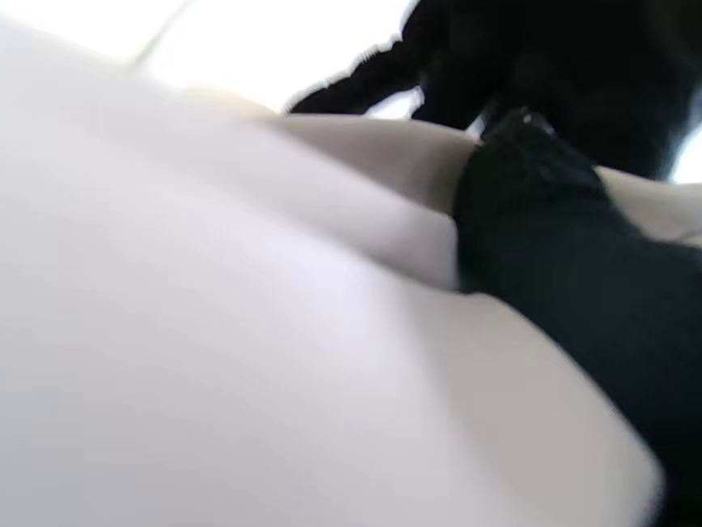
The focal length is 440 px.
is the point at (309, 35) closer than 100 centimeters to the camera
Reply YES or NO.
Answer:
YES
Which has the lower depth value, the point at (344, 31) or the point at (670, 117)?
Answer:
The point at (670, 117) is the nearer one.
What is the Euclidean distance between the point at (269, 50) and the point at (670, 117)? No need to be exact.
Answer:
Best guess: 50 centimeters.
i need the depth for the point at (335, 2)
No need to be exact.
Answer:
I'd say 56 centimeters.
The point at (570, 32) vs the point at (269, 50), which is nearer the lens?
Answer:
It looks like the point at (570, 32) is nearer.
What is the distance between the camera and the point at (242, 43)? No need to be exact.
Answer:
It's 52 centimeters away.
